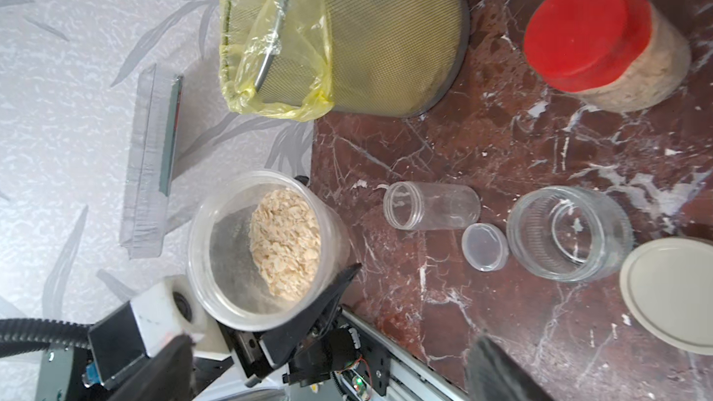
- From the camera, how far is the empty slim jar near <431, 205> (centimetres)?
- 38.0 centimeters
- From end to end, how long is the empty slim jar near <431, 205> (centimetres)?
- 12.8 centimeters
